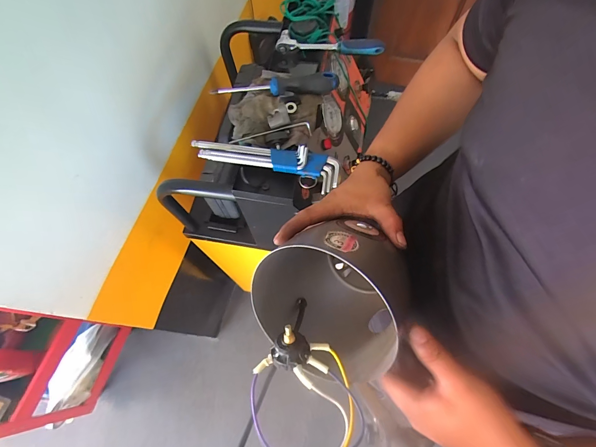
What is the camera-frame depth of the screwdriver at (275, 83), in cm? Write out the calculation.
Edges: (213, 90), (337, 87)
Actual size across the line of sight ≈ 20.2 cm
Size in pixels = sqrt((337 - 213)^2 + (90 - 87)^2) = 124 px
Focal length ≈ 310 px
Distance from the camera = focal length * actual size / size in pixels = 310 * 20.2 / 124 = 50.5 cm
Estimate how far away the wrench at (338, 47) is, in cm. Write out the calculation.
Edges: (277, 40), (384, 44)
Actual size across the line of sight ≈ 18.9 cm
Size in pixels = sqrt((384 - 277)^2 + (44 - 40)^2) = 107 px
Distance from the camera = focal length * actual size / size in pixels = 310 * 18.9 / 107 = 54.8 cm
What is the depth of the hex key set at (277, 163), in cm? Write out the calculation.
Edges: (194, 140), (338, 183)
Actual size across the line of sight ≈ 22.4 cm
Size in pixels = sqrt((338 - 194)^2 + (183 - 140)^2) = 150 px
Distance from the camera = focal length * actual size / size in pixels = 310 * 22.4 / 150 = 46.3 cm
